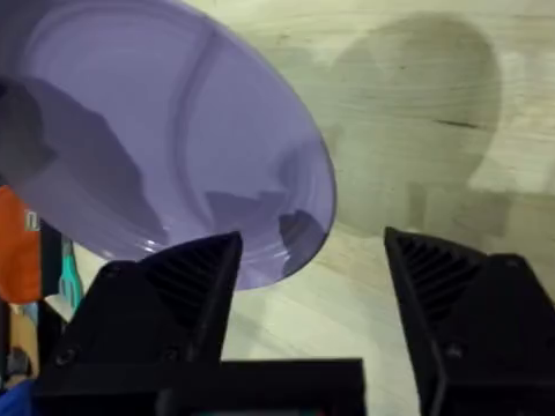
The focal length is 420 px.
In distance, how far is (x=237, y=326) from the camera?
474 mm

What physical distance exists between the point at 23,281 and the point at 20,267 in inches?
1.09

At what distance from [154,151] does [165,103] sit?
3.3 centimetres

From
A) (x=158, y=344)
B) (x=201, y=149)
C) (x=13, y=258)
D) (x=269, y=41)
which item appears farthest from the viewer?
(x=13, y=258)

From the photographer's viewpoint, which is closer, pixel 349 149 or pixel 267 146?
pixel 267 146

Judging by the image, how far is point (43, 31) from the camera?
0.564ft

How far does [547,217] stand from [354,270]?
6.01 inches

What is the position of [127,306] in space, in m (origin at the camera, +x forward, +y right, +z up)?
(0.135, -0.046, -0.031)

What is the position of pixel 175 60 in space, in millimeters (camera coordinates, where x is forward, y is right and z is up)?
(166, -39, 57)

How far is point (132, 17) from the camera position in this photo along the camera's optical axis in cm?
15.8

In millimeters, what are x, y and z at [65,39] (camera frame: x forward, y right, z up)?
(174, -84, 67)

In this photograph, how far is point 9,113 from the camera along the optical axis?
0.672 ft

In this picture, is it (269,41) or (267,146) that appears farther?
(269,41)

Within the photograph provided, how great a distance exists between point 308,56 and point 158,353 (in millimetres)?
296

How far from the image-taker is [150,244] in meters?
0.253

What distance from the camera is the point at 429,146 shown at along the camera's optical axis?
0.291 m

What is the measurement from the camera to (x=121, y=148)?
21.5 cm

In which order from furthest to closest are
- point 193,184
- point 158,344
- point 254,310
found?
point 254,310
point 193,184
point 158,344

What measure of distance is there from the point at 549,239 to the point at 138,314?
238mm

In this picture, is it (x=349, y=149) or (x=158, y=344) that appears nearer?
(x=158, y=344)

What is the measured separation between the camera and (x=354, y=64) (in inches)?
12.76

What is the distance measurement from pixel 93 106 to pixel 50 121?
0.028 metres

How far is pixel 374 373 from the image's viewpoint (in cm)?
35.2
